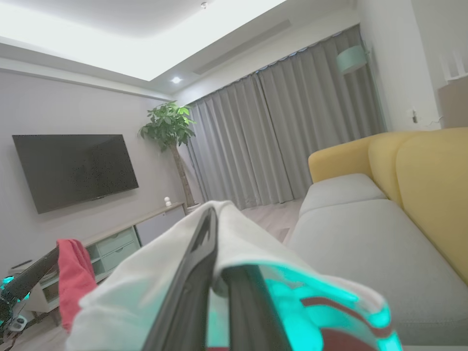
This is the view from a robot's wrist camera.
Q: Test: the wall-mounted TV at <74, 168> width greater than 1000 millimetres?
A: no
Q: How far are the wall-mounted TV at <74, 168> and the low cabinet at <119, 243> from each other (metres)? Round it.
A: 0.93 metres
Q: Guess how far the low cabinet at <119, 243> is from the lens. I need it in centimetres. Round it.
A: 242 centimetres
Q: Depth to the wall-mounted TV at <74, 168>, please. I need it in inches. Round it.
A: 98 inches
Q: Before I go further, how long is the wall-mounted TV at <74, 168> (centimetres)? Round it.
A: 119 centimetres
